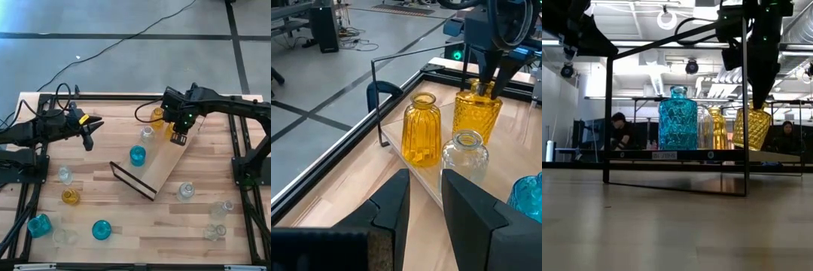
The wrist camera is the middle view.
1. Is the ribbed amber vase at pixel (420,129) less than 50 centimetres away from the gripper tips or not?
yes
